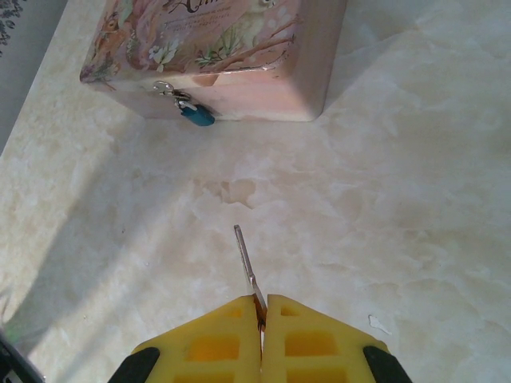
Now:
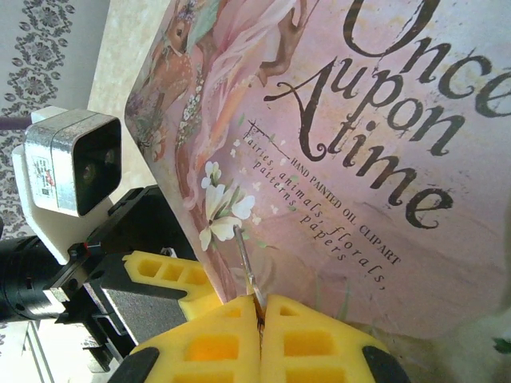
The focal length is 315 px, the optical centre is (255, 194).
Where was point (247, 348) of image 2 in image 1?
on the gripper
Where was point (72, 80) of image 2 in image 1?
[26, 33]
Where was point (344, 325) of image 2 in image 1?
on the gripper
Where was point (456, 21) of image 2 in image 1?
out of view
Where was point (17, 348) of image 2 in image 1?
out of view
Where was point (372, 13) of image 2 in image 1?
out of view
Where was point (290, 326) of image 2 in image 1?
on the gripper
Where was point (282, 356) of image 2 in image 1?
on the gripper
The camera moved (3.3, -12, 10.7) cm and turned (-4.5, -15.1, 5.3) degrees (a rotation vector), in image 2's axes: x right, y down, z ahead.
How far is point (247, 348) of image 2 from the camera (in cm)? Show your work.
In image 1: it moves with the camera, so can't triangulate
Depth ≈ 6.4 cm
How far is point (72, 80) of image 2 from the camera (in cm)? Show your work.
In image 1: (26, 33)
Lens distortion: small
Without the rotation = (26, 33) rotated by (4.5, 15.1, -5.3) degrees = (116, 43)
Parallax in x = 116 - 72 = 44 px
Pixels from centre = 116 - 255 = -139 px
Depth = (focal length · move right - pixels from centre · move ahead) / parallax = (315 · 3.3 - (-139) · 10.7) / 44 = (1039.5 - (-1487.3)) / 44 = 2526.8 / 44 = 57.4 cm
